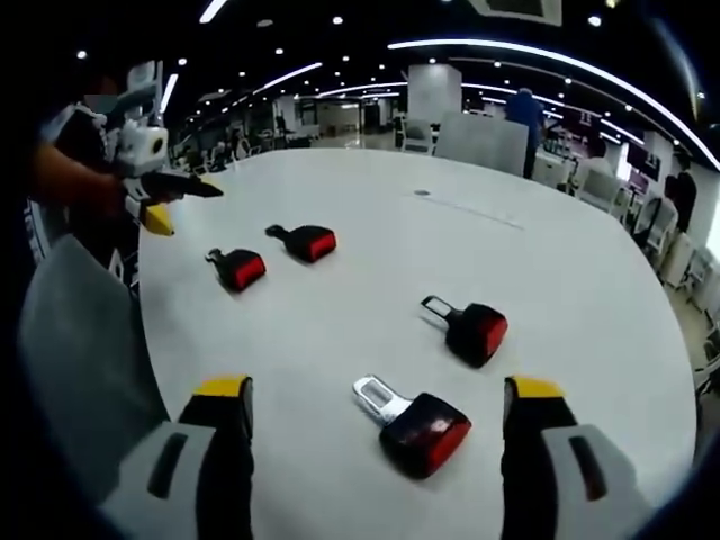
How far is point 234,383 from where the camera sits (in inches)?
3.56

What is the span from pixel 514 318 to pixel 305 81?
7.078 metres

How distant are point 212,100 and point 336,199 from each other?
7394 millimetres

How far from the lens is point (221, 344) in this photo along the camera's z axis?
20.2 centimetres

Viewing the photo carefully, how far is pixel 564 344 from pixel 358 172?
28.50 inches

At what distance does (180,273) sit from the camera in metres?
0.304

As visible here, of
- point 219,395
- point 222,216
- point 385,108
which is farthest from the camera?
point 385,108

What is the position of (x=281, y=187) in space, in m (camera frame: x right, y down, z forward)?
(-0.254, -0.261, 0.636)

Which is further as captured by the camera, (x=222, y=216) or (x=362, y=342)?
(x=222, y=216)

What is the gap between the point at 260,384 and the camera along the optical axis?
172 millimetres

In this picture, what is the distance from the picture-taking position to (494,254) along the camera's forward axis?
321 mm

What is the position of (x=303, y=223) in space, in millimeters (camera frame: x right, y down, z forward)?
(-118, -96, 417)

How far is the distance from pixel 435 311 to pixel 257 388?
18.0 centimetres

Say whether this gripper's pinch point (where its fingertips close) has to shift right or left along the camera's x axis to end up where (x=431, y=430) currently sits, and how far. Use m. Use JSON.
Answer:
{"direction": "right", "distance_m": 0.034}

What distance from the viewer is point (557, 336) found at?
19.3cm

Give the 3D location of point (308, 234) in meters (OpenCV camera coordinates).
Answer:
(-0.081, -0.057, 0.316)

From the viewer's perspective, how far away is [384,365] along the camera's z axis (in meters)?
0.190

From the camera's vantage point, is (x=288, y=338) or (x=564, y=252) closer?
(x=288, y=338)

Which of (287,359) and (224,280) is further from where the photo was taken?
(224,280)

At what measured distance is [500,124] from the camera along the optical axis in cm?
82.0

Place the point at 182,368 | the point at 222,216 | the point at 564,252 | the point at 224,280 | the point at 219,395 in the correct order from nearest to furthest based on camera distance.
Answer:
the point at 219,395 → the point at 182,368 → the point at 224,280 → the point at 564,252 → the point at 222,216

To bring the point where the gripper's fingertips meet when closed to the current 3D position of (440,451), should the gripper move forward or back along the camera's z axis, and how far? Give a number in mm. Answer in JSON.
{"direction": "back", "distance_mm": 18}

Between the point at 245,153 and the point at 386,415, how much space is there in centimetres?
605.4

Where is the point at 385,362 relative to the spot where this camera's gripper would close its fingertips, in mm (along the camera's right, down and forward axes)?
(11, 12, 66)

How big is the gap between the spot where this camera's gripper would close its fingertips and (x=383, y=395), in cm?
4.5

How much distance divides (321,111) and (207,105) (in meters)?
3.450

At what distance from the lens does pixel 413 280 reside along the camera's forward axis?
0.913ft
